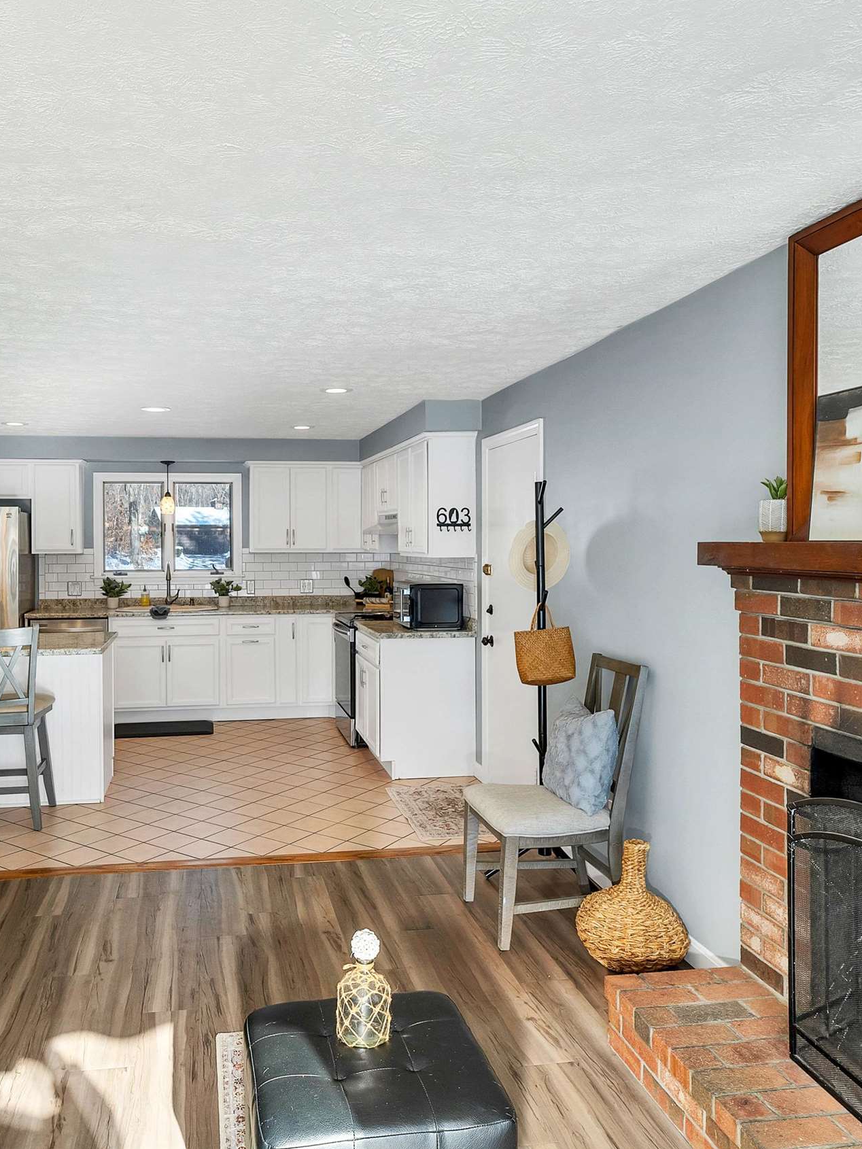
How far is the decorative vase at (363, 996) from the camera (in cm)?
181.8
